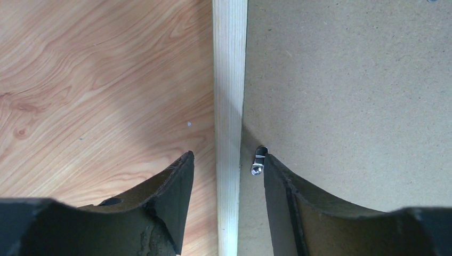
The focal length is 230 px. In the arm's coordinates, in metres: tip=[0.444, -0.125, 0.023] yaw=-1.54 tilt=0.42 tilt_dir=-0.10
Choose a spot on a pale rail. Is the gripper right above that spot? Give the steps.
Pale rail: pixel (229, 80)
Spot straight below the gripper: (227, 152)
Offset right in the image: about 0.001 m
Offset up in the image: about 0.049 m
Image right, in the arm's axes = (cos(yaw), sin(yaw)) = (cos(-1.54), sin(-1.54)) = (0.031, -1.000)
Image up, in the arm's axes = (-sin(yaw), cos(yaw)) = (1.000, 0.031)
Move = offset right * image right + offset up * image up = 0.001 * (0.031, -1.000) + 0.049 * (1.000, 0.031) = (0.049, 0.001) m
New position = tip + move = (0.444, -0.125) + (0.049, 0.001) = (0.493, -0.124) m
Distance to move = sqrt(0.049^2 + 0.001^2) = 0.049 m
Lined up (within 0.02 m)? 0.049 >= 0.02, so no
